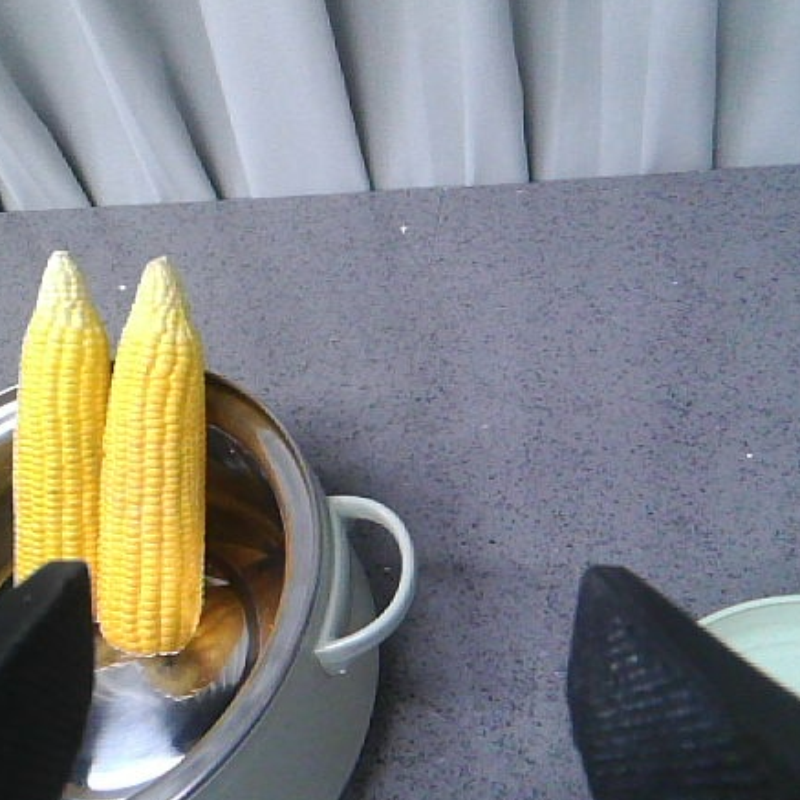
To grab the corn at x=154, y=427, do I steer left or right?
left

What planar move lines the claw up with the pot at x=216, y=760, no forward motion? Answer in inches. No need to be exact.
left by 2, down by 6

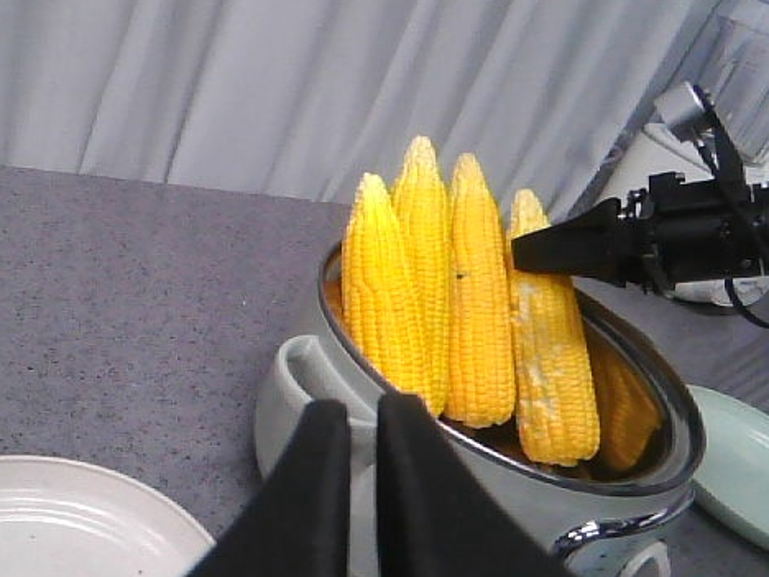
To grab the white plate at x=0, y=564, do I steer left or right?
left

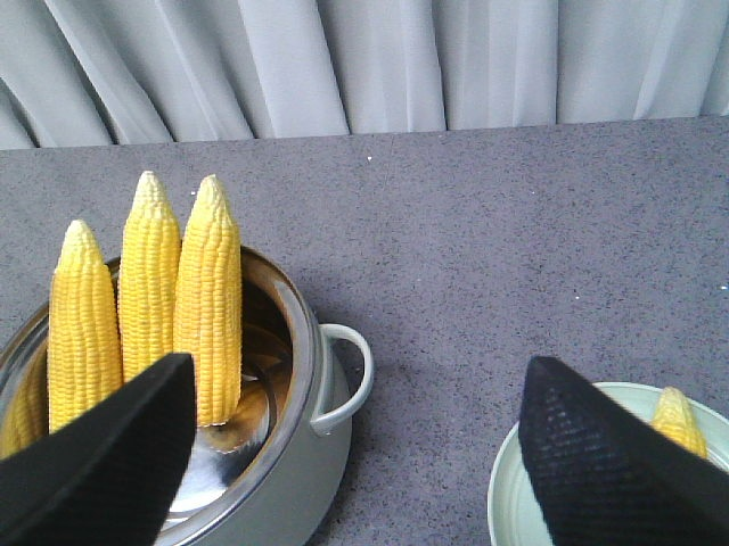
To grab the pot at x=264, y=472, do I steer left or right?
left

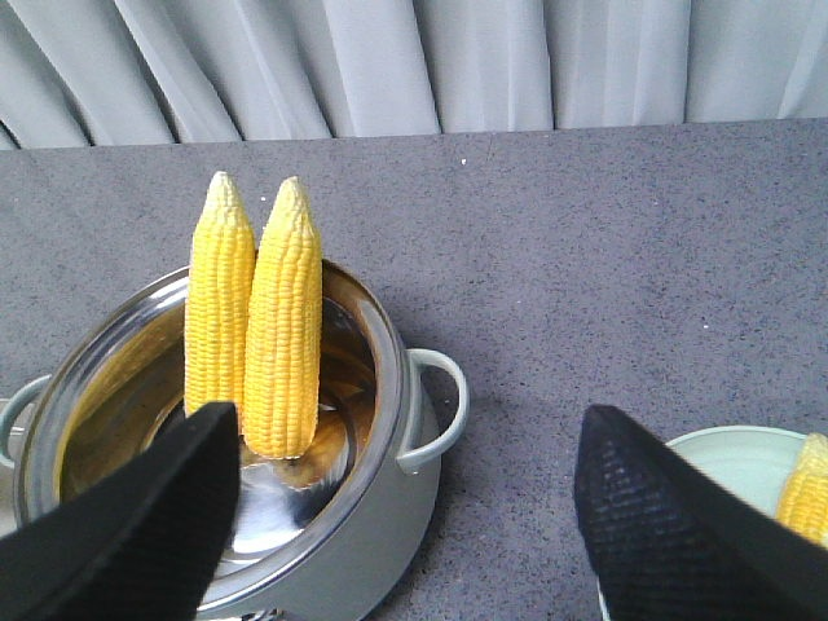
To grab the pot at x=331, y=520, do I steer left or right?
left

